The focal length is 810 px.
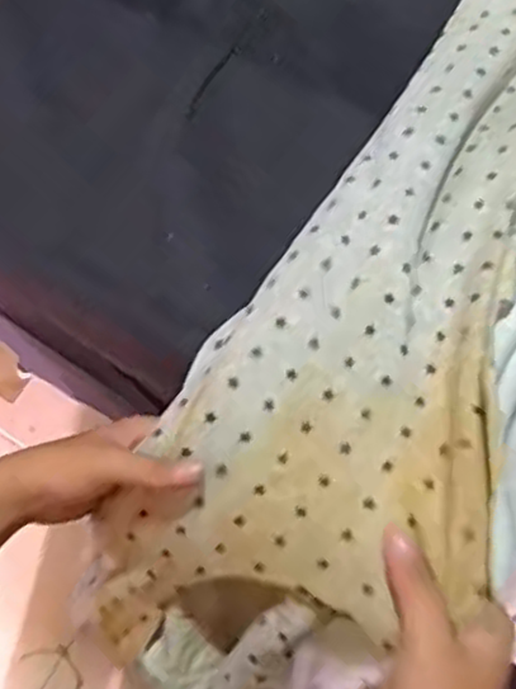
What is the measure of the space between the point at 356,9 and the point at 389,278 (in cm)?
29.5

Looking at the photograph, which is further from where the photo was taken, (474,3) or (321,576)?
(474,3)

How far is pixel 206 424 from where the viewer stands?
0.46 metres

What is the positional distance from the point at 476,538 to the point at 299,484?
0.09m

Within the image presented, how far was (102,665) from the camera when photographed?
123.1 centimetres

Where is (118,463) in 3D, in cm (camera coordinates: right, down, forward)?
(-7.9, 6.6, 45.2)

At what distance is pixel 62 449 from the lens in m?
0.45

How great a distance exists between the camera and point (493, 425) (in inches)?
17.41

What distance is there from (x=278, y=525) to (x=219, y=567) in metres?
0.05

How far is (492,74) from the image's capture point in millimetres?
554

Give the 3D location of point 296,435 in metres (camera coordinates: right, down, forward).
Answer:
(0.018, 0.049, 0.454)

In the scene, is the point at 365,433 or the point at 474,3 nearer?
the point at 365,433

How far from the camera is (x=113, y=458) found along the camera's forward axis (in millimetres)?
452

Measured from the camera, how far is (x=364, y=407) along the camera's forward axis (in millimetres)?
460

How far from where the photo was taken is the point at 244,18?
0.61 meters

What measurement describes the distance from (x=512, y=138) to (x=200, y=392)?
26.8cm

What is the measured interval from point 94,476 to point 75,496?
0.02m

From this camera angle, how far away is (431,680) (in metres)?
0.41

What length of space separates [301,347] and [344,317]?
0.03 meters

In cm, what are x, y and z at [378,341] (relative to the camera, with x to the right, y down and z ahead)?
(6.5, -0.2, 47.3)
